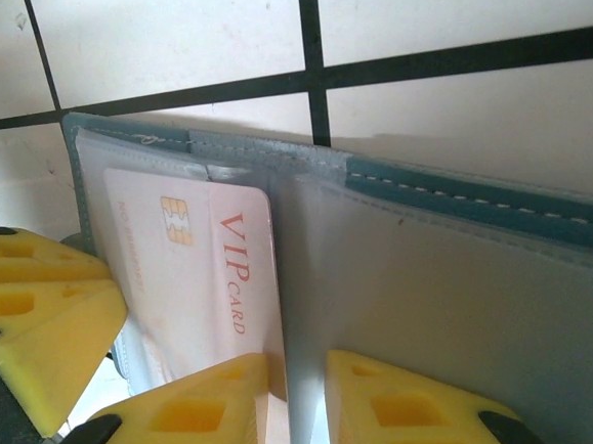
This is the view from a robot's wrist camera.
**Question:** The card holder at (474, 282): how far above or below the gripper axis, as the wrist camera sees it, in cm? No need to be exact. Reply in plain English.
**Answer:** Offset is 3 centimeters up.

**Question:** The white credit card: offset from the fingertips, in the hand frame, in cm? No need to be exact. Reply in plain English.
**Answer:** 2 centimeters to the left, 3 centimeters up and 2 centimeters forward, gripper frame.

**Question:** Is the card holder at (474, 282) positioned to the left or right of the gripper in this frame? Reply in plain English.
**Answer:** From what I can see, right.

